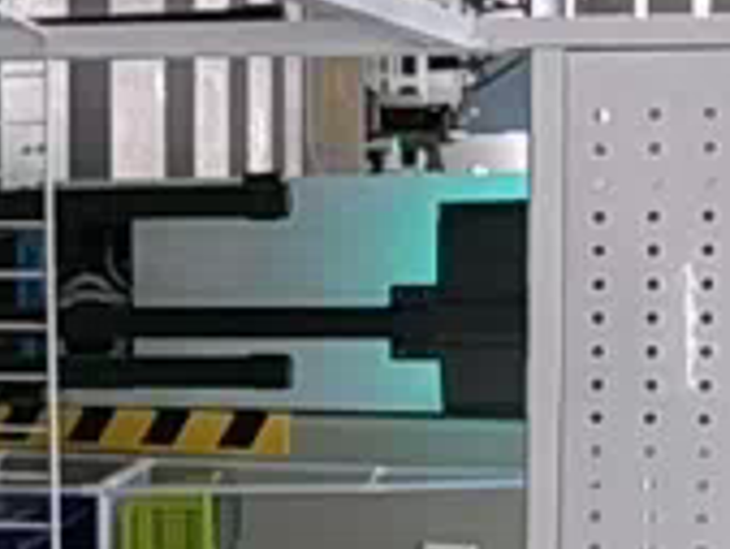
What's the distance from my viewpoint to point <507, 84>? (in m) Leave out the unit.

5.79

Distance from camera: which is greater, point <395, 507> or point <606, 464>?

point <395, 507>

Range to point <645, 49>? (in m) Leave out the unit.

0.44

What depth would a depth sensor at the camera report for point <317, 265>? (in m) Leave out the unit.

2.19

